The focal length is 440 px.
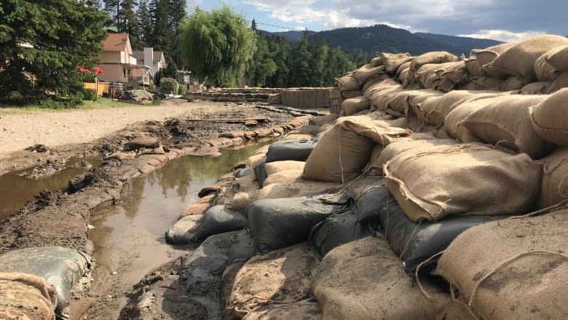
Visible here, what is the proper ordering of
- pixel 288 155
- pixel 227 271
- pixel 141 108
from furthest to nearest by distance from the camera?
1. pixel 141 108
2. pixel 288 155
3. pixel 227 271

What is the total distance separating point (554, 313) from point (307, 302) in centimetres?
118

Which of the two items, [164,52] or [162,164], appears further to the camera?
[164,52]

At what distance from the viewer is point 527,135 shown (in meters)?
2.18

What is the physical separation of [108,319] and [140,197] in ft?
11.2

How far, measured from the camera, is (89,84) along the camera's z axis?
23594 mm

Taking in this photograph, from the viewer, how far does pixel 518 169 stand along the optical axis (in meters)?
2.03

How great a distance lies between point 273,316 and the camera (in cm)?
208

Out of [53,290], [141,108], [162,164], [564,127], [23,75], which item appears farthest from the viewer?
[141,108]

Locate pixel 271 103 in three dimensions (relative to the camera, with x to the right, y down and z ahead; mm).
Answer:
(-629, -2803, 21703)

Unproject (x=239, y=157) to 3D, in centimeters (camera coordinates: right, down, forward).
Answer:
(-99, -5, 992)

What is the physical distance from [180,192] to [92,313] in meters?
3.63

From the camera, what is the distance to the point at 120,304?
332cm

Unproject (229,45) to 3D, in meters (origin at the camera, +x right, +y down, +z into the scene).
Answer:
(-3.61, -7.61, 29.28)

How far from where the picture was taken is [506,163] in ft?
6.78

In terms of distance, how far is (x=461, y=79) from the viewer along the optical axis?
448 cm

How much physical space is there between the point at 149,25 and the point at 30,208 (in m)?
52.6

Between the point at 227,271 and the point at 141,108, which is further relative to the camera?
the point at 141,108

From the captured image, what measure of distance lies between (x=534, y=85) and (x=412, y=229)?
6.31 feet

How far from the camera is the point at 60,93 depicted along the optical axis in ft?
50.1

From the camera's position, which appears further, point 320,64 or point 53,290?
point 320,64

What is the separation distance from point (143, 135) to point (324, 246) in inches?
369

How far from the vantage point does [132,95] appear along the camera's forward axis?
21.2 m
